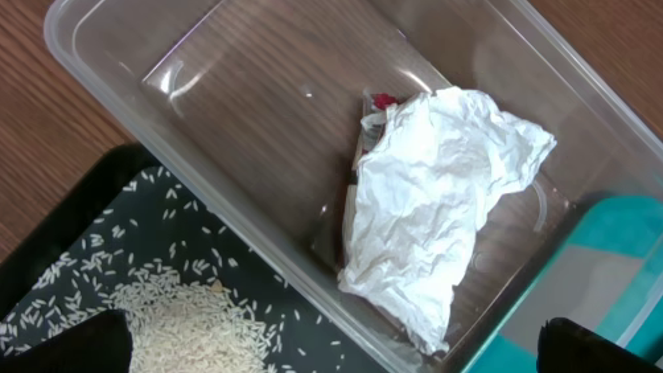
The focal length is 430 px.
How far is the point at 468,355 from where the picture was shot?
30.5 centimetres

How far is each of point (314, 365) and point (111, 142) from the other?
0.670 feet

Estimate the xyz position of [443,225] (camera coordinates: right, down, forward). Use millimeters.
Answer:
(66, 23, 252)

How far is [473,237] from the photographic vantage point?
25.2 cm

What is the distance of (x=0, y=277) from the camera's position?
0.825ft

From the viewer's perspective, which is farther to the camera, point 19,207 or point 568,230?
point 568,230

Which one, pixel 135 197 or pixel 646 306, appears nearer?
pixel 646 306

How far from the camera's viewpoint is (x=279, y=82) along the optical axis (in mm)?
303

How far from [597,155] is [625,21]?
154 mm

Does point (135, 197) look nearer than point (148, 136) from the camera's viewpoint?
No

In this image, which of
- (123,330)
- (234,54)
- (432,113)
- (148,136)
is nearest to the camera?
(123,330)

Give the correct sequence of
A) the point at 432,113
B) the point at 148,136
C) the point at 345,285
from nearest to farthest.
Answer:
the point at 148,136, the point at 345,285, the point at 432,113

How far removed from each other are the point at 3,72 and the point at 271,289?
8.94 inches

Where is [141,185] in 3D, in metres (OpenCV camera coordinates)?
(-0.126, 0.000, 0.286)

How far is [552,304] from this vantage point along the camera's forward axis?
269mm

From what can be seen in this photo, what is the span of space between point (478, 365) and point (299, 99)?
23.1cm

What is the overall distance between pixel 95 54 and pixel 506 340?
0.298 meters

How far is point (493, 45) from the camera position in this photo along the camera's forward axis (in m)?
0.261

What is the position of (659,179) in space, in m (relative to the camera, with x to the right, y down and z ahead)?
(0.189, -0.004, 0.242)

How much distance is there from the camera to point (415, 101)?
265mm

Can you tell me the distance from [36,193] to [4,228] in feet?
0.094

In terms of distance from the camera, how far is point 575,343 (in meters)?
0.082

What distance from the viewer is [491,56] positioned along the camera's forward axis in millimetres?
270
